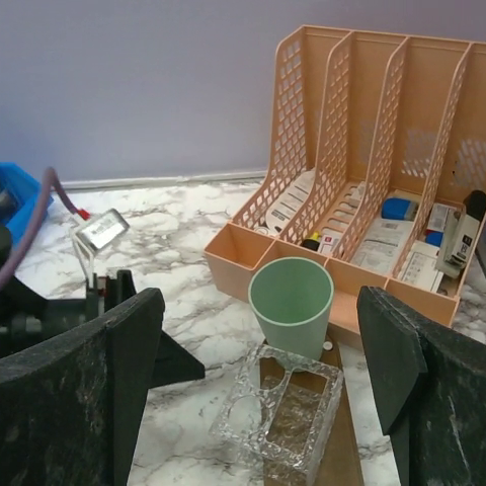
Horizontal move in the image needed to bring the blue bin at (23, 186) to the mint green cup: right.
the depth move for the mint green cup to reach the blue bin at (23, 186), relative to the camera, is farther
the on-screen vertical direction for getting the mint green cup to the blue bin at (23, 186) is up
